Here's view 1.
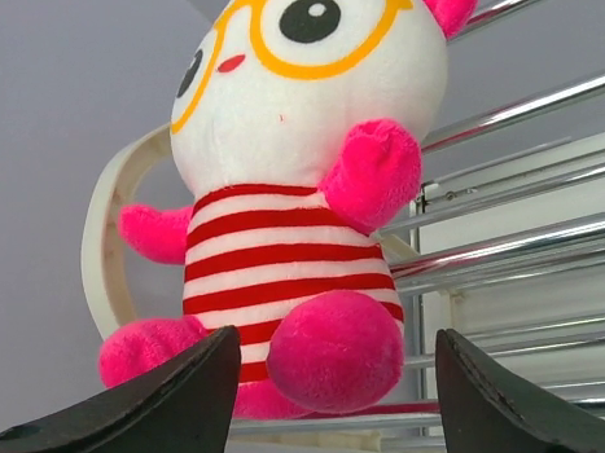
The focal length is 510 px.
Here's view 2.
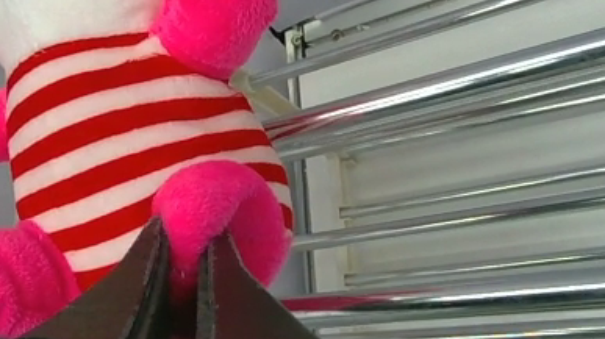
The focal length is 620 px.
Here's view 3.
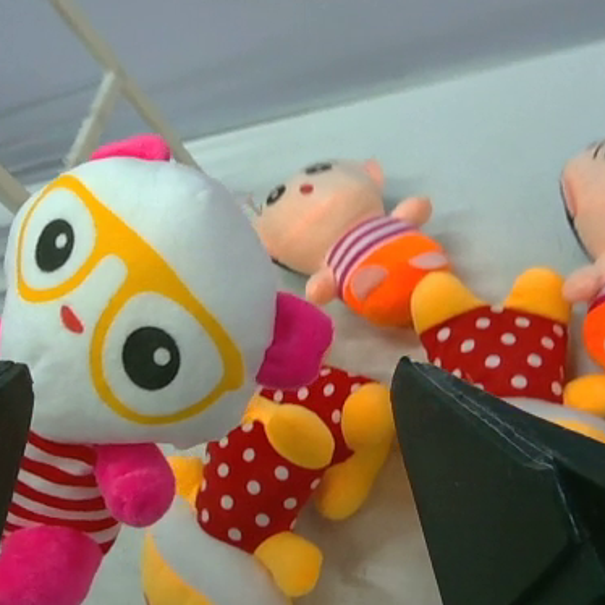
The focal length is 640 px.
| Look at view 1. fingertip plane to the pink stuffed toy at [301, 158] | 0.059 m |
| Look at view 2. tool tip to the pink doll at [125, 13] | 0.055 m |
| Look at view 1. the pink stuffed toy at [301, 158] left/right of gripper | left |
